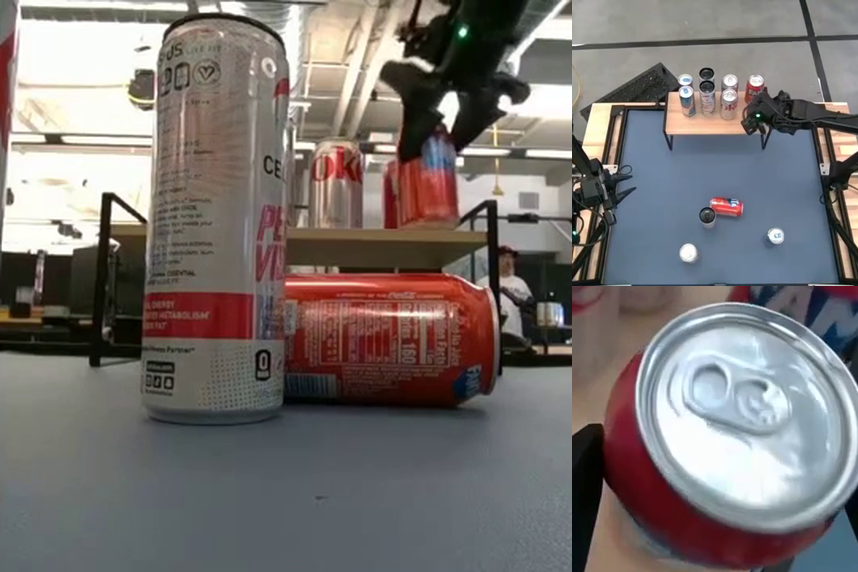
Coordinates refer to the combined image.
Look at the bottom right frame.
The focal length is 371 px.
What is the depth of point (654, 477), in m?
0.075
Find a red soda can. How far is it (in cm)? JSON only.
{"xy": [736, 453], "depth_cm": 7.6}
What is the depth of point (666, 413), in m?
0.077
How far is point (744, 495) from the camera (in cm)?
7.3
